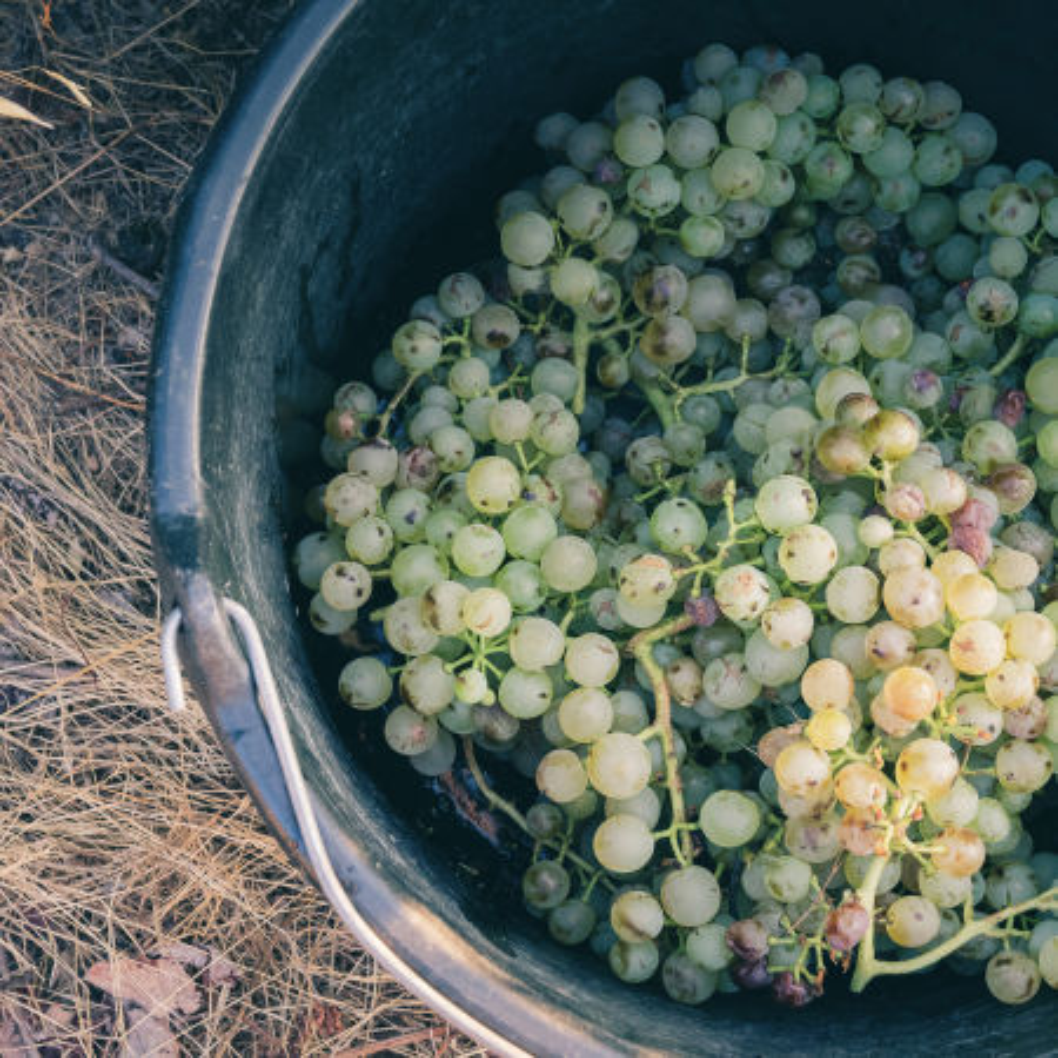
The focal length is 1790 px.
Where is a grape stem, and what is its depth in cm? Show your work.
Position in the image: (666, 727)
Endpoints: (654, 628), (682, 866)
Size in the image = sqrt((682 - 654)**2 + (866 - 628)**2) = 240 px
Actual size ~ 5.6 cm
Depth = focal length * actual size / size in the image = 1790 * 5.6 / 240 = 41.8 cm
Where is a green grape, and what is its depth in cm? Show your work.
Position in the image: (619, 765)
Endpoints: (610, 732), (628, 795)
Size in the image = sqrt((628 - 610)**2 + (795 - 732)**2) = 66 px
Actual size ~ 1.5 cm
Depth = focal length * actual size / size in the image = 1790 * 1.5 / 66 = 40.7 cm
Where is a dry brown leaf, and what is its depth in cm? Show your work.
Position in the image: (146, 983)
Endpoints: (90, 969), (201, 998)
Size in the image = sqrt((201 - 90)**2 + (998 - 969)**2) = 115 px
Actual size ~ 3.3 cm
Depth = focal length * actual size / size in the image = 1790 * 3.3 / 115 = 51.4 cm
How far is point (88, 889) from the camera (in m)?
0.527
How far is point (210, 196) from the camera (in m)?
0.371
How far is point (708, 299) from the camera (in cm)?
45.2
